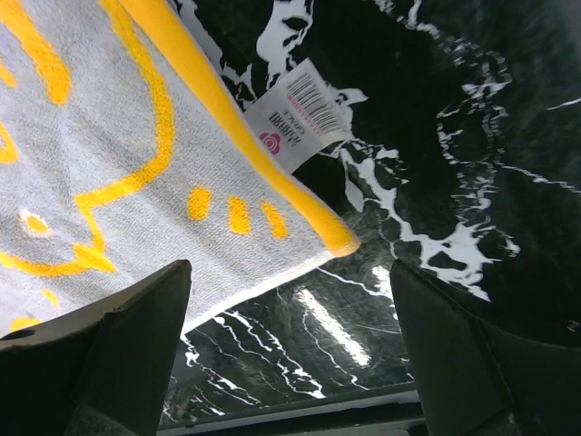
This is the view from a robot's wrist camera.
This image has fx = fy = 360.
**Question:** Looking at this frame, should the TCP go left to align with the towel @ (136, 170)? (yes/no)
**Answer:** yes

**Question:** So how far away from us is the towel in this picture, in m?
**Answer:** 0.161

